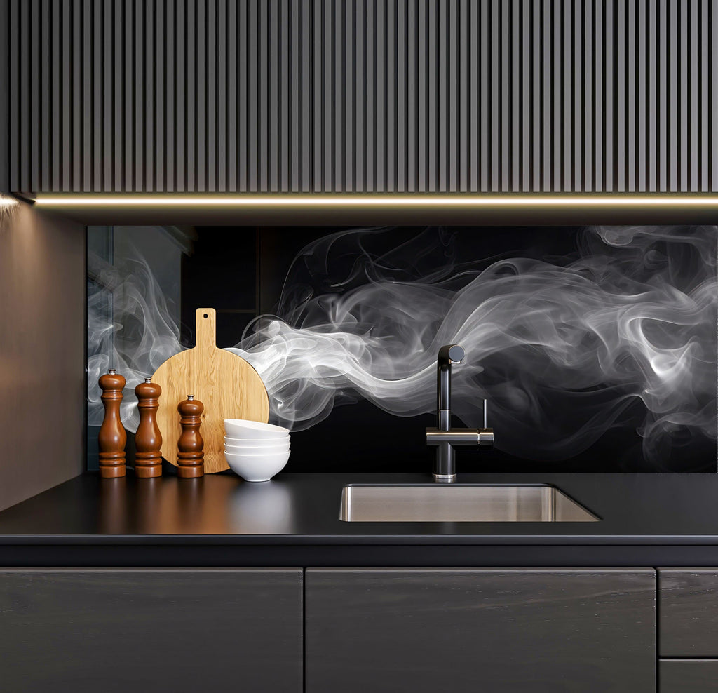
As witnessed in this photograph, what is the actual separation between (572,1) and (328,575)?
51.4 inches

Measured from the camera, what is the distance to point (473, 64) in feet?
4.24

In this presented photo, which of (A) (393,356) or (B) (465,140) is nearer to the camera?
(B) (465,140)

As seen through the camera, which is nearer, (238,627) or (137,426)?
(238,627)

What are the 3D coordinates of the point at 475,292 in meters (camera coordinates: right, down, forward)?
(0.33, -0.15, 1.67)

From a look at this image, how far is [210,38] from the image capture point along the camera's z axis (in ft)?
4.23

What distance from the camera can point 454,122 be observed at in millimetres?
1288

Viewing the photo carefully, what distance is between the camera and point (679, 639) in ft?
3.29

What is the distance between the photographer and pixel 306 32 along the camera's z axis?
4.25 ft

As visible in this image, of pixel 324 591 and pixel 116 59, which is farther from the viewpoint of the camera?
pixel 116 59

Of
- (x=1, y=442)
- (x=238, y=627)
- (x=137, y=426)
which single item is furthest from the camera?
(x=137, y=426)

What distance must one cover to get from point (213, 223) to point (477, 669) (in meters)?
1.24

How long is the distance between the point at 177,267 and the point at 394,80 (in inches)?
31.0

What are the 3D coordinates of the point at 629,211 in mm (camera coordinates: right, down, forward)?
(673, -336, 1470)

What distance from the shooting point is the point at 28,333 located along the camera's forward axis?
1.34 meters

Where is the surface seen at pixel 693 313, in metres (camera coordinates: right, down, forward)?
(0.94, -0.09, 1.66)

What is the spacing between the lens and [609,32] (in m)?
1.29

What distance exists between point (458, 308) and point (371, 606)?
2.95ft

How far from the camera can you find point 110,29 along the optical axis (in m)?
1.29

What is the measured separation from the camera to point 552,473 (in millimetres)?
1645

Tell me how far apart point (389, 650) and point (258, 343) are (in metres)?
0.91

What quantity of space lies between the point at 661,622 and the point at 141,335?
1.40 metres

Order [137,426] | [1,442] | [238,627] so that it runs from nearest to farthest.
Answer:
[238,627], [1,442], [137,426]
